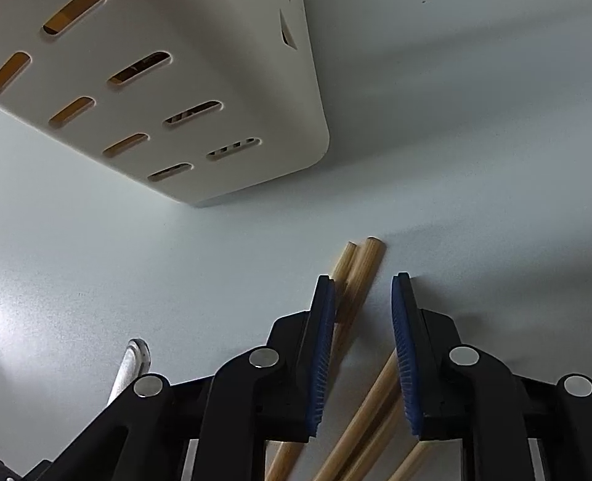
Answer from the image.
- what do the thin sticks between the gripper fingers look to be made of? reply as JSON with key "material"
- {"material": "wood"}
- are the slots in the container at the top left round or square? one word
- Elongated
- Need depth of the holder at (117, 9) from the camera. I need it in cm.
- The camera sees the holder at (117, 9) at a depth of 6.2 centimetres.
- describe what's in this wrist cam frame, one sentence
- A black gripper with blue-padded fingers is over several thin wooden sticks on a grey surface, with a slotted cream container at the top left and a shiny silver handle-like end at the lower left.
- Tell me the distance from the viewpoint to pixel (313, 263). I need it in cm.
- The distance between the lens and pixel (313, 263) is 14.7 centimetres.
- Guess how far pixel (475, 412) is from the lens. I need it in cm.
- From where the picture was taken, pixel (475, 412) is about 6.2 centimetres away.
